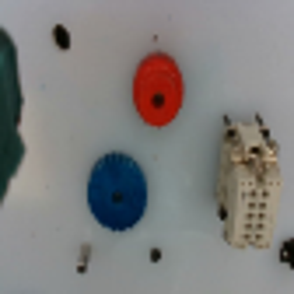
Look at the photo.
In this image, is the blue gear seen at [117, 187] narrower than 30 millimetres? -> no
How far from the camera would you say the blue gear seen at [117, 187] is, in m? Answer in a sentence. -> In camera coordinates, the blue gear seen at [117, 187] has a depth of 0.25 metres.
